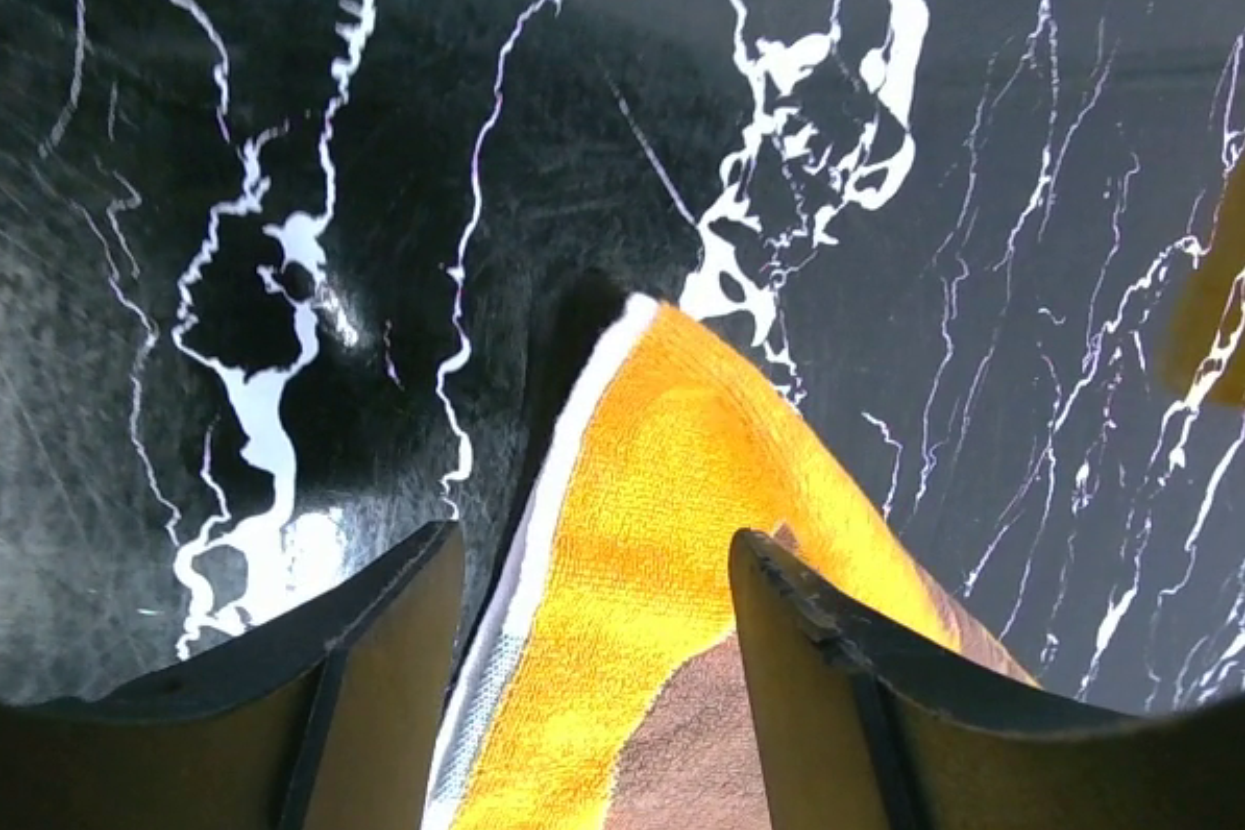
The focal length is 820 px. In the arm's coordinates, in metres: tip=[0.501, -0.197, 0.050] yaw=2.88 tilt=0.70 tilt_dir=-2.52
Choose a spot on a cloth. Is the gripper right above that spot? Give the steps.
Cloth: at (595, 801)
Where the gripper would land: (531, 488)
Gap right in the picture ≈ 0.016 m
Gap up in the picture ≈ -0.092 m
Picture right, in the arm's axes = (cos(yaw), sin(yaw)) = (cos(2.88), sin(2.88)) = (-0.966, 0.259)
Picture up, in the arm's axes = (-sin(yaw), cos(yaw)) = (-0.259, -0.966)
Move = gap right * picture right + gap up * picture up = 0.016 * (-0.966, 0.259) + (-0.092) * (-0.259, -0.966) = (0.008, 0.093) m
Goal = tip + move = (0.501, -0.197) + (0.008, 0.093) = (0.509, -0.104) m
Distance to move = sqrt(0.008^2 + 0.093^2) = 0.093 m
Lined up (within 0.02 m)? 0.093 >= 0.02, so no
